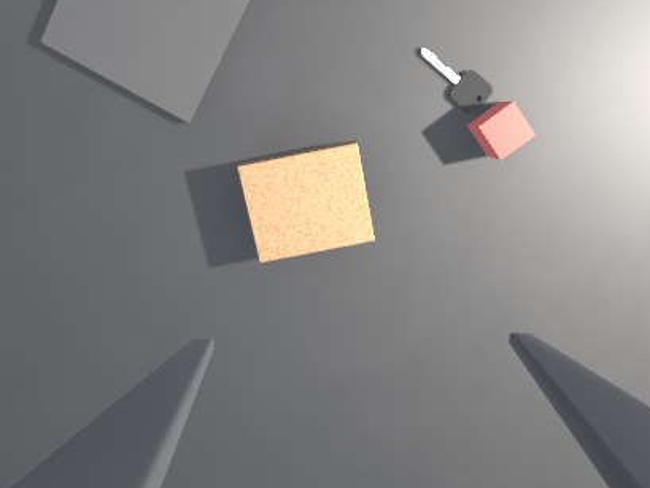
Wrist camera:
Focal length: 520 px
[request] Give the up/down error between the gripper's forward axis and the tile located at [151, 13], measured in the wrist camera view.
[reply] Up 10.7 cm.
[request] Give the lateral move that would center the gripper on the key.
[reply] Right 8.7 cm.
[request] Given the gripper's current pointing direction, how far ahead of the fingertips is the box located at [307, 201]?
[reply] 22.0 cm.
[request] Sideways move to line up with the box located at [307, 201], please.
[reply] Left 2.0 cm.
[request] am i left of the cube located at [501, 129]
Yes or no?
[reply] Yes.
